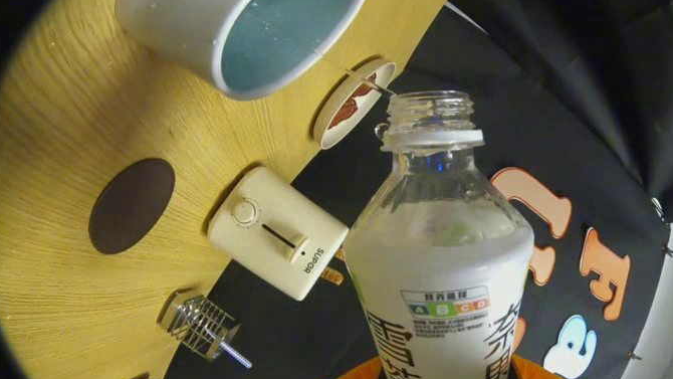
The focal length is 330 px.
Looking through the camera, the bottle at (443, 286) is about 0.074 metres away.
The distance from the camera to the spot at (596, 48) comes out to 0.654 metres.
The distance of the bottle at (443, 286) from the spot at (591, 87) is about 1.107 metres.
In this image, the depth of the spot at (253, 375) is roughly 0.543 metres.
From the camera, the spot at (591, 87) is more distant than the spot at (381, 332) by 0.680 metres.
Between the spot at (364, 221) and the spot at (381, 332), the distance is 0.040 metres.
